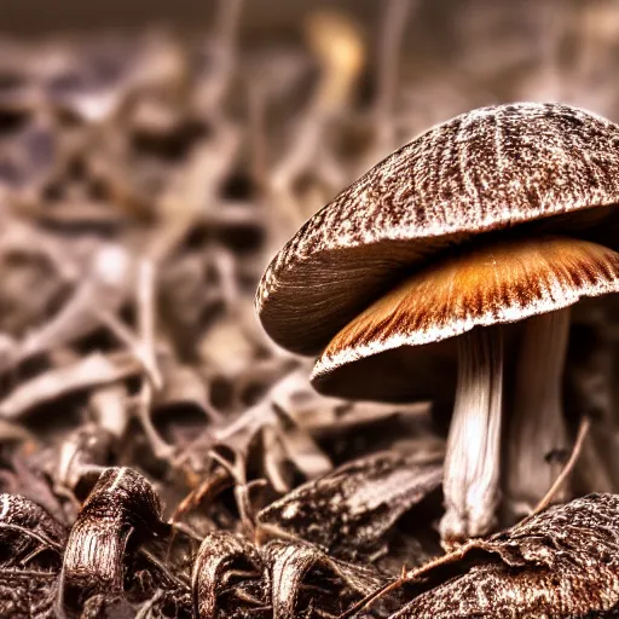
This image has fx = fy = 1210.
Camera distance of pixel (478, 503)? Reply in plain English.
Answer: Roughly 0.228m.
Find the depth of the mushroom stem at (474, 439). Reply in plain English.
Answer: 0.230m or so.
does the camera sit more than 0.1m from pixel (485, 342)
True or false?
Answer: True.
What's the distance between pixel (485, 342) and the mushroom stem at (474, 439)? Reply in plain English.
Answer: It's about 0.019m.
